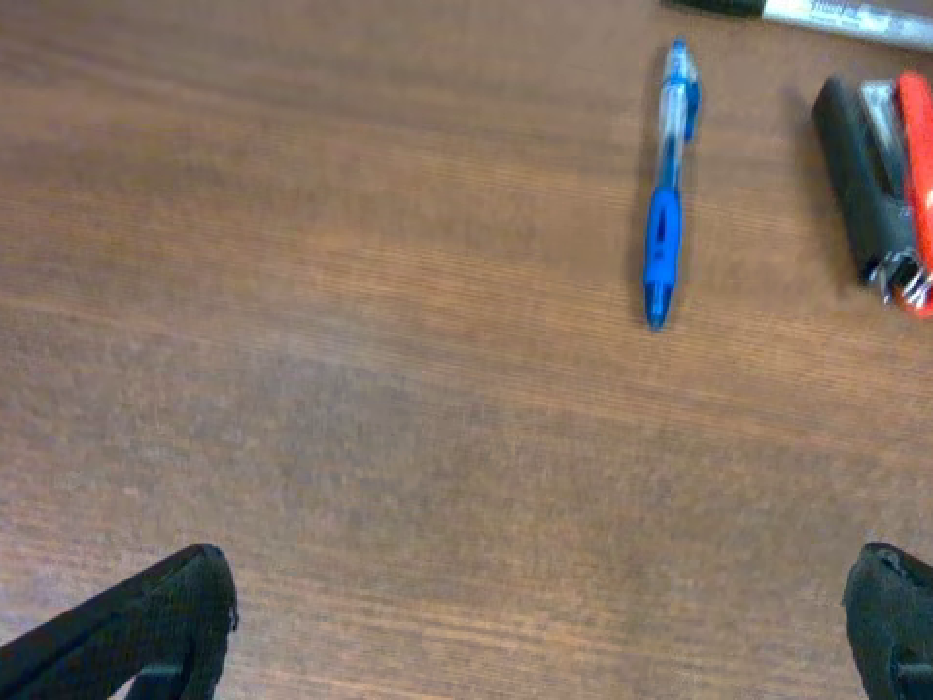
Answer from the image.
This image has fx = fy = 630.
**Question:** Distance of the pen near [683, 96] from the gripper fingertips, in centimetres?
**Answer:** The fingertips are 21.6 cm from the pen near [683, 96].

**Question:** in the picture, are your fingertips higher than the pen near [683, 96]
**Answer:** No.

